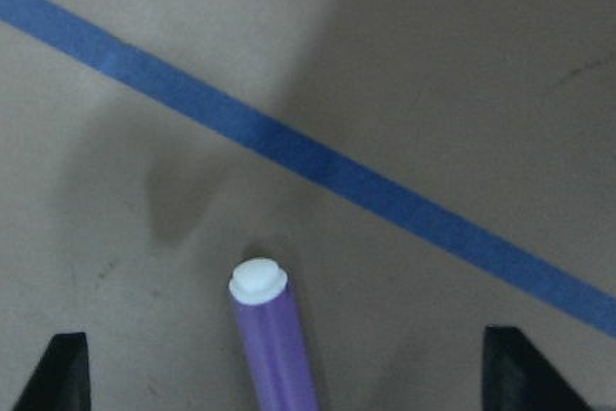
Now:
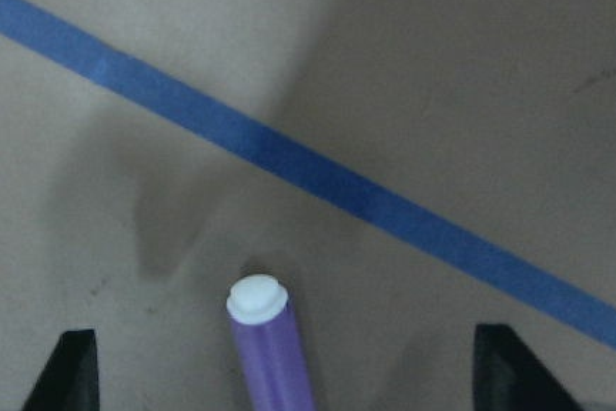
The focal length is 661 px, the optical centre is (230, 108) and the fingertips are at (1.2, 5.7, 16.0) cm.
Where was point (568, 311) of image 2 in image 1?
[555, 294]
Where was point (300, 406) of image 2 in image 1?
[299, 383]
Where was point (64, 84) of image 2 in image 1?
[75, 76]
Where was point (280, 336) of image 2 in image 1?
[280, 316]
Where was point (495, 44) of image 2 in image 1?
[484, 37]
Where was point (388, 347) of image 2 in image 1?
[384, 327]
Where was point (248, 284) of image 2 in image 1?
[250, 267]
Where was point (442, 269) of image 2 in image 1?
[435, 252]
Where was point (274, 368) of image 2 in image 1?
[275, 348]
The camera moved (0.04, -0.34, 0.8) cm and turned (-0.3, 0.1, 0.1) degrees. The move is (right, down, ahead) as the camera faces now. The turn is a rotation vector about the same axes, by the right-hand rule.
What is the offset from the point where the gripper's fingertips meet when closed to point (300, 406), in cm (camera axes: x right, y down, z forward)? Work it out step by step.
Match in image 1: (299, 383)
Lens distortion: small
With the camera's turn undone = (299, 383) rotated by (0.3, -0.1, -0.1) degrees = (298, 379)
Disparity in y = 379 − 406 = -27 px
Pixels from centre = 379 − 108 = 271 px
Depth = (focal length × move down − pixels from centre × move ahead) ÷ disparity = (661 × (-0.34) − 271 × 0.8) ÷ (-27) = (-224.74 − 216.8) ÷ (-27) = -441.54 ÷ (-27) = 16.4 cm
Right of the camera = (x − centre x) × depth ÷ focal length = (300 − 230) × 16.4 ÷ 661 = 1.7 cm
Down from the camera = (y − centre y) × depth ÷ focal length = (406 − 108) × 16.4 ÷ 661 = 7.4 cm
Offset = (right, down, depth) − fingertips = (1.7, 7.4, 16.4) − (1.2, 5.7, 16.0) = (0.5, 1.7, 0.4) cm
Between the fingers? maybe
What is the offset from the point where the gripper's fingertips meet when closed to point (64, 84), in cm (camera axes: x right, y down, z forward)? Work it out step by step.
Match in image 1: (75, 76)
Lens distortion: small, but the parallax is too slight for a reliable depth
Depth ≈ 15.7 cm
Right of the camera = (x − centre x) × depth ÷ focal length = (64 − 230) × 15.7 ÷ 661 = -3.9 cm
Down from the camera = (y − centre y) × depth ÷ focal length = (84 − 108) × 15.7 ÷ 661 = -0.6 cm
Offset = (right, down, depth) − fingertips = (-3.9, -0.6, 15.7) − (1.2, 5.7, 16.0) = (-5.1, -6.3, -0.3) cm
Between the fingers? no
